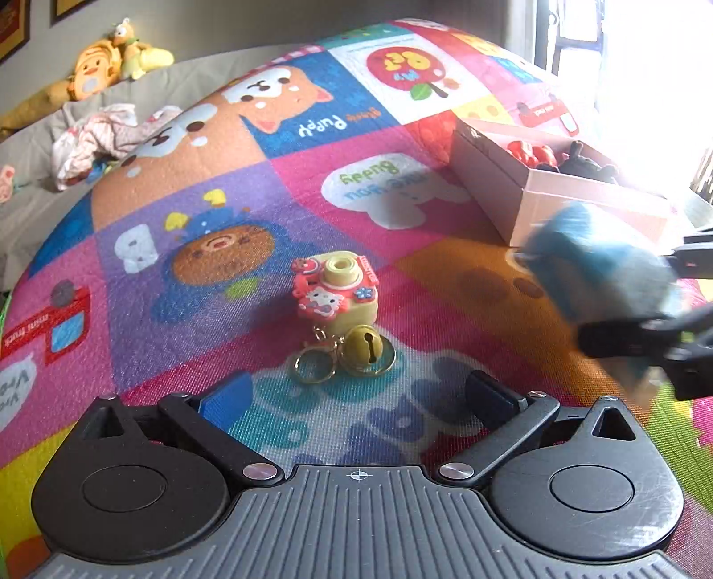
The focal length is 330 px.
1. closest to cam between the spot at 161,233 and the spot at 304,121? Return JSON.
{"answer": "spot at 161,233"}
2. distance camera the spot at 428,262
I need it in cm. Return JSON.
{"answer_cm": 23.5}
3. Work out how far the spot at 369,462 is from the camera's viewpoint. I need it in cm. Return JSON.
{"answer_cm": 12.6}
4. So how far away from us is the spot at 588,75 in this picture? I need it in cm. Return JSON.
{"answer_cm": 190.3}
